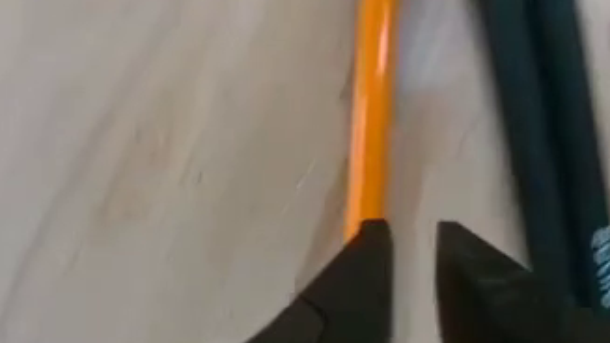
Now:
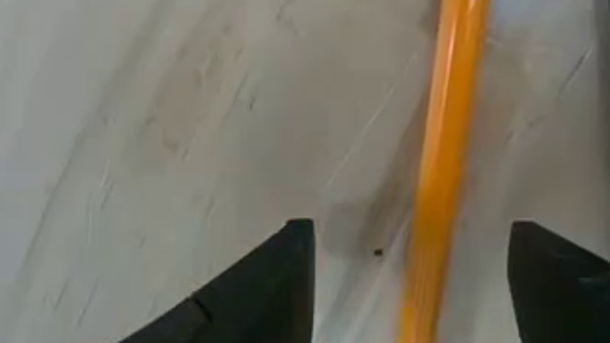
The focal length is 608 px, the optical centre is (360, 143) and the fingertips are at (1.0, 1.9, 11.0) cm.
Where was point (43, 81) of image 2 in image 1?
[16, 163]
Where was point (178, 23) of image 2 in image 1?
[136, 105]
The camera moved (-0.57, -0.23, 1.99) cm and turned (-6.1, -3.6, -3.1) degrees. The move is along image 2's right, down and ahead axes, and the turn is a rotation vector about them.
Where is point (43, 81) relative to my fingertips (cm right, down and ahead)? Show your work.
In image 1: (16, 163)
Lens distortion: small, but the shift is too small to rely on once the turn is undone
Depth by eye ≈ 10.4 cm
Right of the camera = (x − centre x) × depth / focal length = (43 − 360) × 10.4 / 608 = -5.4 cm
Down from the camera = (y − centre y) × depth / focal length = (81 − 143) × 10.4 / 608 = -1.1 cm
From the fingertips = (right, down, depth) − fingertips = (-5.4, -1.1, 10.4) − (1.0, 1.9, 11.0) = (-6.4, -3.0, -0.6) cm
If I closed now, would that point be between the fingertips? no
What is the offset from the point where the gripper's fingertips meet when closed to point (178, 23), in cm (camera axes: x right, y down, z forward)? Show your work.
In image 1: (136, 105)
Lens distortion: small
Without the rotation = (136, 105) rotated by (6.1, 3.6, 3.1) degrees = (180, 30)
Disparity in y = 30 − 23 = 7 px, too small to triangulate
Depth by eye ≈ 10.1 cm
Right of the camera = (x − centre x) × depth / focal length = (178 − 360) × 10.1 / 608 = -3.0 cm
Down from the camera = (y − centre y) × depth / focal length = (23 − 143) × 10.1 / 608 = -2.0 cm
From the fingertips = (right, down, depth) − fingertips = (-3.0, -2.0, 10.1) − (1.0, 1.9, 11.0) = (-4.0, -3.9, -0.9) cm
If I closed now, would that point be between the fingertips? no
